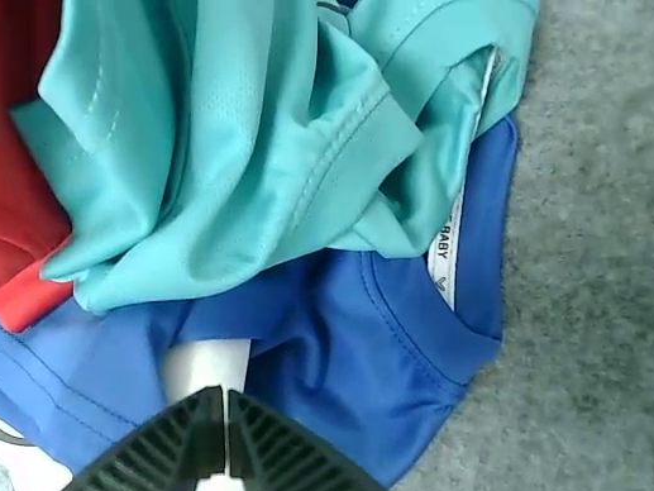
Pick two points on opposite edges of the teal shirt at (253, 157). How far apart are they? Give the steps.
Physical size ≈ 13.9 cm
Edges: (34, 157), (467, 157)
Apparent size = 467 - 34 = 433 px
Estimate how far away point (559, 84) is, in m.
0.219
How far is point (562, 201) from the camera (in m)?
0.215
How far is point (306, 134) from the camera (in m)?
0.153
